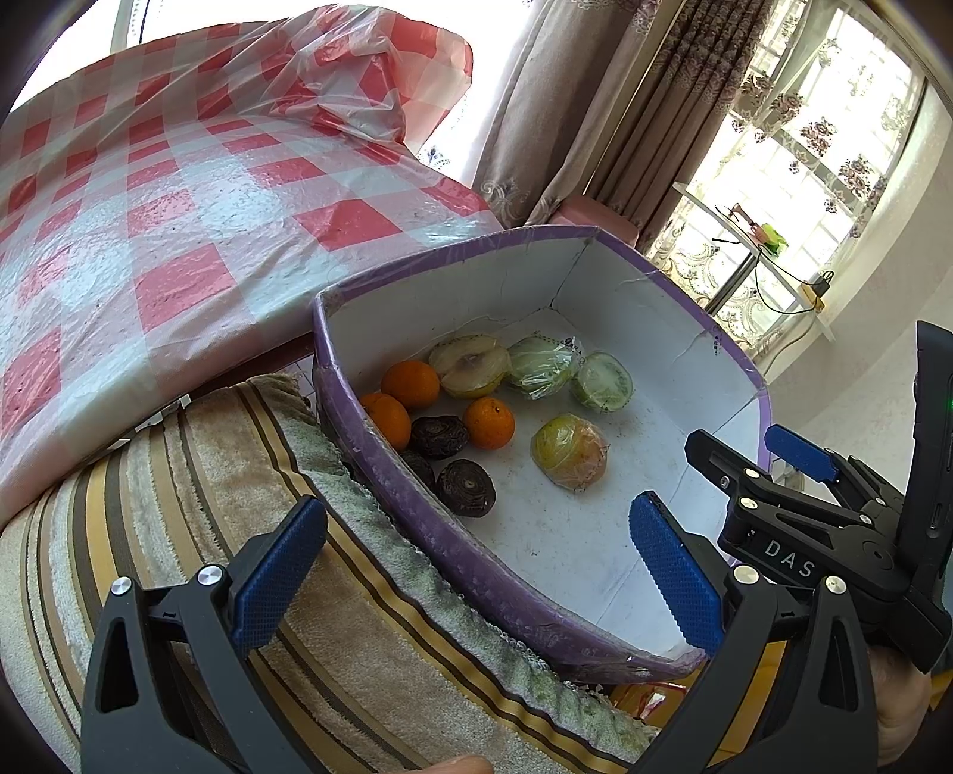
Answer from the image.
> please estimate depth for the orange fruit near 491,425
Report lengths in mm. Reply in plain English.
Somewhere near 251 mm.
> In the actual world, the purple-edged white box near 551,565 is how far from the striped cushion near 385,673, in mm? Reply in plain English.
Around 176 mm, point to point.
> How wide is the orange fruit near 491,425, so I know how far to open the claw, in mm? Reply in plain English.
About 34 mm.
